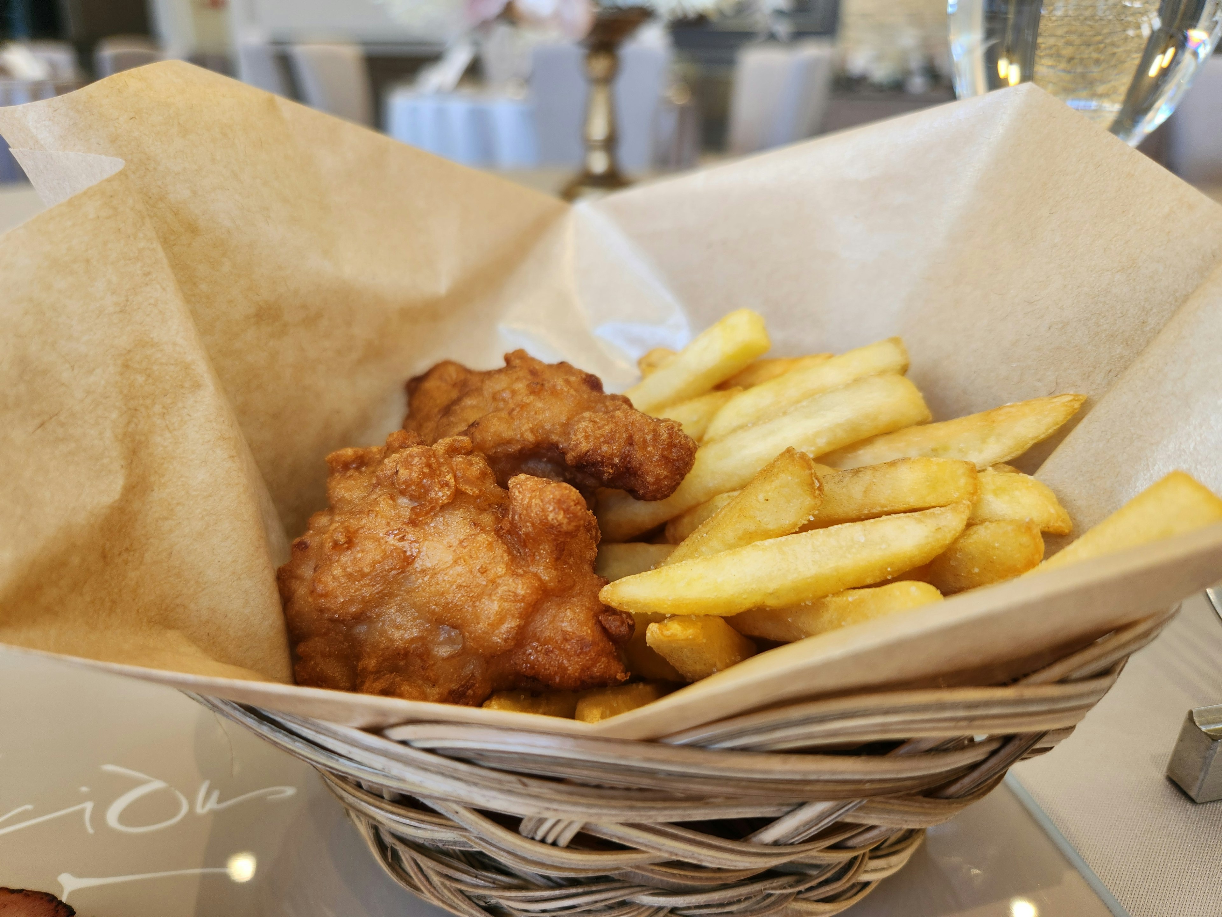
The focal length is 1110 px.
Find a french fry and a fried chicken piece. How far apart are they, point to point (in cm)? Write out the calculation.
French fry: at (793, 567), depth: about 20.1 cm
Fried chicken piece: at (447, 580), depth: about 21.2 cm
Difference in the image plane: about 6.4 cm
Depth difference = 21.2 - 20.1 = 1.1 cm
Total distance = sqrt(difference in the image plane^2 + depth difference^2) = sqrt(6.4^2 + 1.1^2) = 6.5 cm
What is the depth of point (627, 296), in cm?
29.8
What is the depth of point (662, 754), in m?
0.178
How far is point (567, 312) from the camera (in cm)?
29.7
